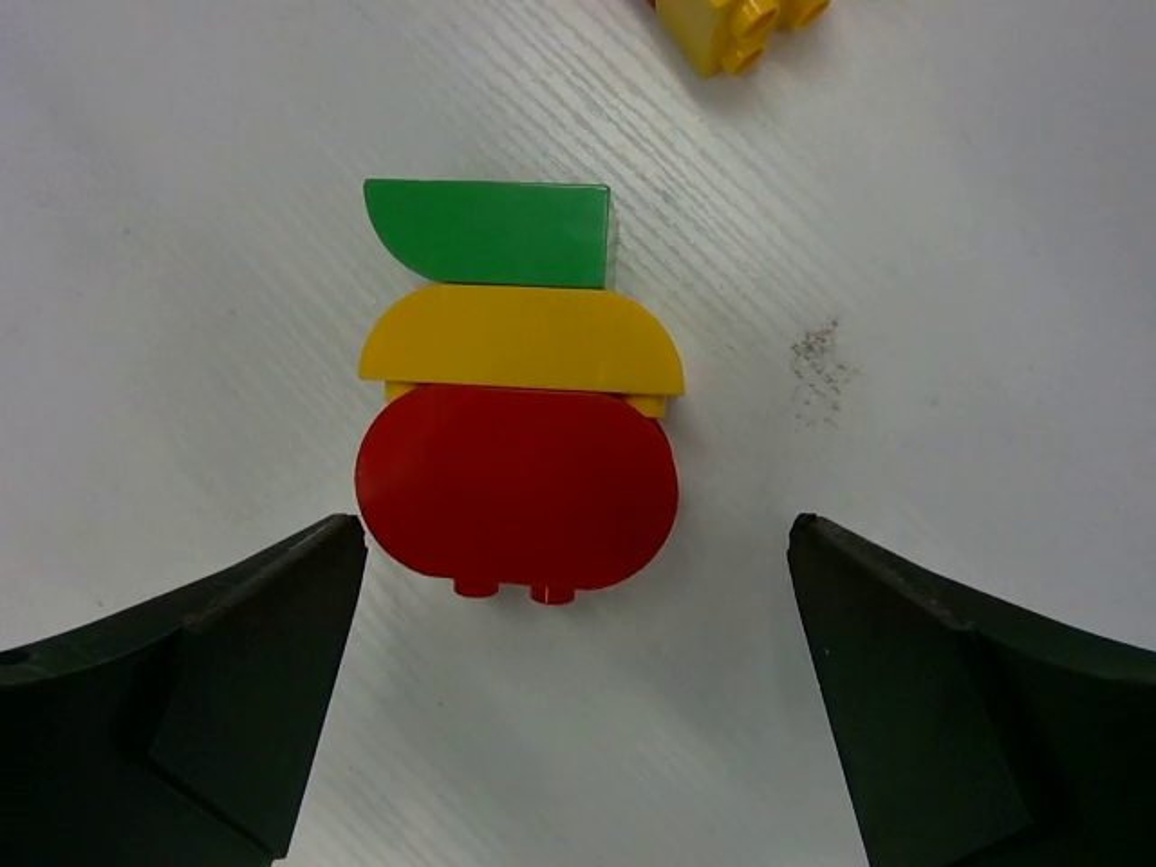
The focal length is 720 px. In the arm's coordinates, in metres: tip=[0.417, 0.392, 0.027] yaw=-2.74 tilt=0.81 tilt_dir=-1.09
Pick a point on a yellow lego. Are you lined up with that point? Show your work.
Yellow lego: pixel (719, 35)
Spot straight below the gripper: (572, 530)
Offset right in the image ≈ 0.030 m
Offset up in the image ≈ 0.098 m
Image right, in the arm's axes = (cos(yaw), sin(yaw)) = (cos(-2.74), sin(-2.74)) = (-0.920, -0.391)
Image up, in the arm's axes = (-sin(yaw), cos(yaw)) = (0.391, -0.920)
Move = offset right * image right + offset up * image up = 0.030 * (-0.920, -0.391) + 0.098 * (0.391, -0.920) = (0.011, -0.102) m
Target = tip + move = (0.417, 0.392) + (0.011, -0.102) = (0.428, 0.290) m
Length of the move = sqrt(0.011^2 + (-0.102)^2) = 0.103 m
Lined up (within 0.02 m)? 0.103 >= 0.02, so no
